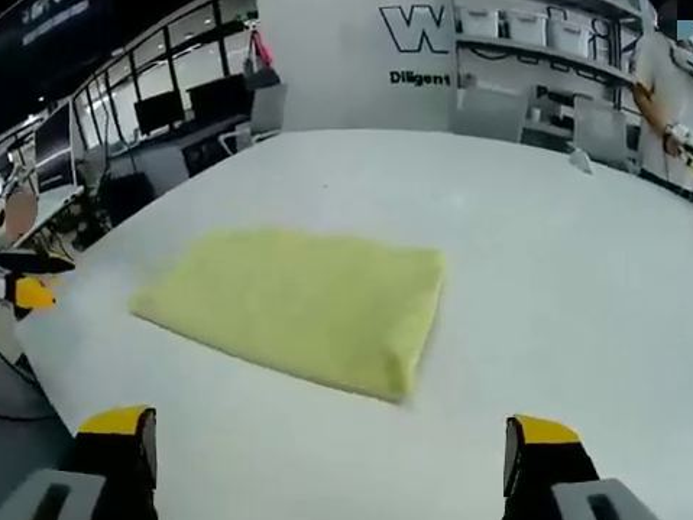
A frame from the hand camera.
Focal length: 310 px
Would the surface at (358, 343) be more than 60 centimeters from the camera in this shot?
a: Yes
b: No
b

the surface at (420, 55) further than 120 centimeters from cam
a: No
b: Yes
b

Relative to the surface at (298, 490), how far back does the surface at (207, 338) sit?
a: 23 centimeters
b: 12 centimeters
b

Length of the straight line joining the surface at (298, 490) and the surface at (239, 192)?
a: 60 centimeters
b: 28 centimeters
a

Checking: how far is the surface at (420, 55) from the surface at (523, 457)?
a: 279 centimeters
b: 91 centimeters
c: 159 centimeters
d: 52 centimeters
a

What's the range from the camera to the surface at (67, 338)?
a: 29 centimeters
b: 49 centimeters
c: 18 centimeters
a

